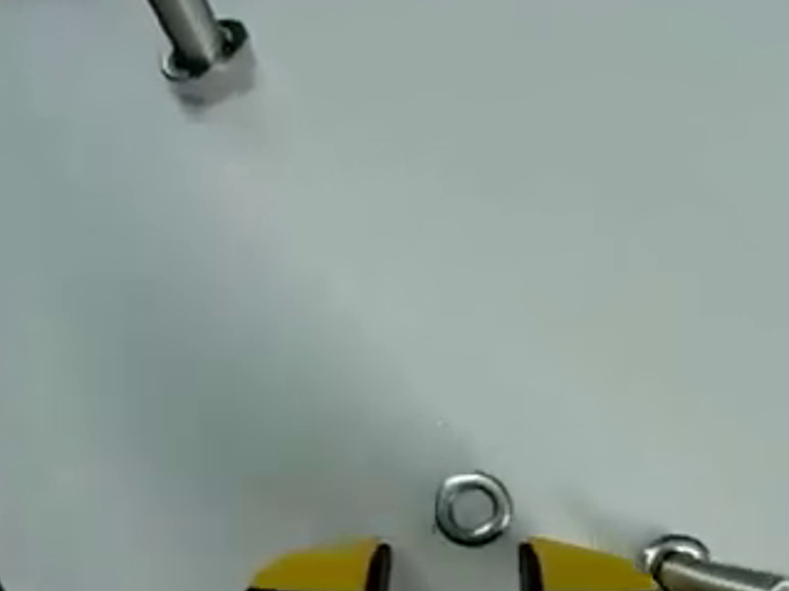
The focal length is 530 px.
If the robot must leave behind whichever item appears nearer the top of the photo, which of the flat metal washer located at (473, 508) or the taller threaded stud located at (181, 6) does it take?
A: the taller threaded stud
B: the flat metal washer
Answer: B: the flat metal washer
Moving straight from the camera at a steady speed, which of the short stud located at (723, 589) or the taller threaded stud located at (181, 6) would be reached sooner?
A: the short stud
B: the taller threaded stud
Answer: A: the short stud
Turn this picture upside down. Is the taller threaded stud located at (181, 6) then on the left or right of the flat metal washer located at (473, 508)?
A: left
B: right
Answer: B: right
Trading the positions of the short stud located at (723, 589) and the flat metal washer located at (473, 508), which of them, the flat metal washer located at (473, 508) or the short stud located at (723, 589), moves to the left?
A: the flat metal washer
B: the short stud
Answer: B: the short stud
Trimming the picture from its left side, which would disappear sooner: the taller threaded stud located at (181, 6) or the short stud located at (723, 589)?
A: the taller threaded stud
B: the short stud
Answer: A: the taller threaded stud
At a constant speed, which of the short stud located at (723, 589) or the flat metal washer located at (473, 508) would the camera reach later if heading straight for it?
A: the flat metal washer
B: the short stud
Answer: A: the flat metal washer
